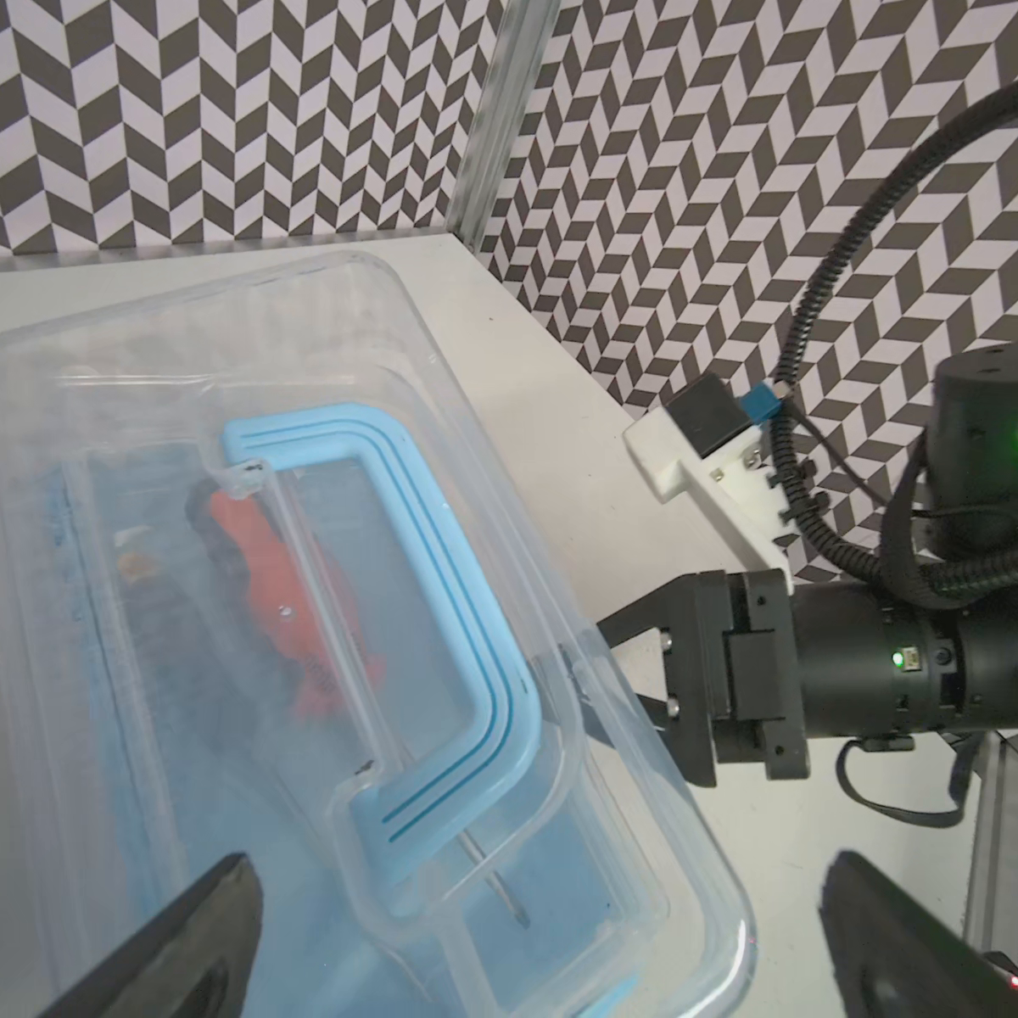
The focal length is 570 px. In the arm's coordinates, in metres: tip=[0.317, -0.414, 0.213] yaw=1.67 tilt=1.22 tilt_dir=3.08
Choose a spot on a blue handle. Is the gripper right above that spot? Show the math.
Blue handle: at (446, 616)
Going straight down, the gripper lands at: (300, 974)
Gap right in the picture ≈ 0.003 m
Gap up in the picture ≈ 0.070 m
Picture right, in the arm's axes = (cos(yaw), sin(yaw)) = (cos(1.67), sin(1.67)) = (-0.099, 0.995)
Picture up, in the arm's axes = (-sin(yaw), cos(yaw)) = (-0.995, -0.099)
Move = gap right × picture right + gap up × picture up = 0.003 × (-0.099, 0.995) + 0.070 × (-0.995, -0.099) = (-0.070, -0.004) m
Target = tip + move = (0.317, -0.414) + (-0.070, -0.004) = (0.247, -0.418) m
Distance to move = √((-0.070)² + (-0.004)²) = 0.070 m
Lined up (within 0.02 m)? 0.070 ≥ 0.02, so no
